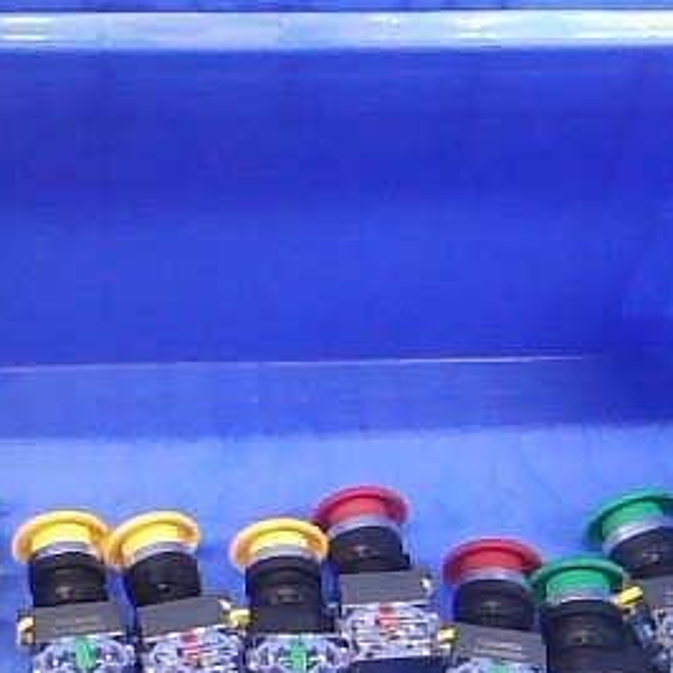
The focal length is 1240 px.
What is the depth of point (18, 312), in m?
0.54
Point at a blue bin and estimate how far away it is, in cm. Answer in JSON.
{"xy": [234, 271], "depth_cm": 53.0}
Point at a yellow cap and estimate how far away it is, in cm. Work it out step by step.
Position in the image: (64, 524)
Edges: (14, 540), (107, 527)
Apparent size = √((107 - 14)² + (540 - 527)²) = 94 px
Physical size ≈ 3.6 cm
Depth = focal length · physical size / apparent size = 1240 · 3.6 / 94 = 47.5 cm
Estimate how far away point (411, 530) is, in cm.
51.4
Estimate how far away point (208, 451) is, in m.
0.54
